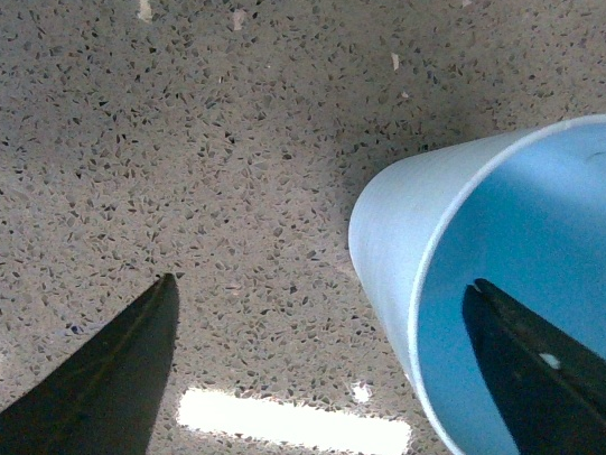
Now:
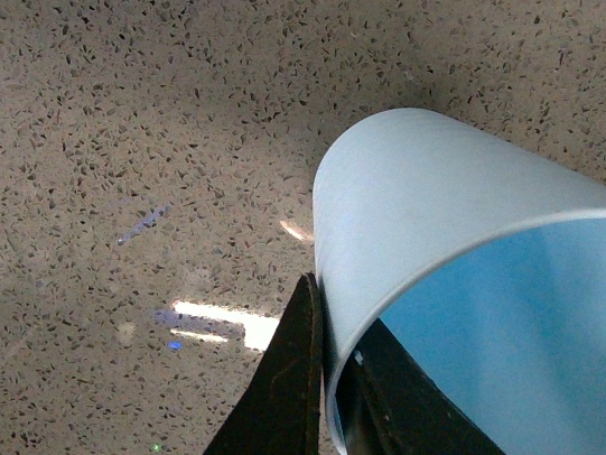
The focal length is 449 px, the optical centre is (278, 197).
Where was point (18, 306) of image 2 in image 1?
out of view
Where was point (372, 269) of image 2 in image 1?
moved
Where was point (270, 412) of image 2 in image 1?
on the gripper
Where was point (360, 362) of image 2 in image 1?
on the gripper
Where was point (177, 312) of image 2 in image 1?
out of view
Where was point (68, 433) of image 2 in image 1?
out of view
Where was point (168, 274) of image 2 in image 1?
out of view
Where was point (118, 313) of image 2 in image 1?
out of view
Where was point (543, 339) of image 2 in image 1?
out of view
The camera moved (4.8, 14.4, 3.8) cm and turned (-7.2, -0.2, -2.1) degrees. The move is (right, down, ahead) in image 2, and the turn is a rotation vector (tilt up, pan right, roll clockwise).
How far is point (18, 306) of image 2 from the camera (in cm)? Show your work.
In image 1: out of view, so can't triangulate
Estimated depth ~ 16.6 cm
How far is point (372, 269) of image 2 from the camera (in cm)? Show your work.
In image 1: it moved, so can't triangulate
Estimated depth ~ 7.7 cm
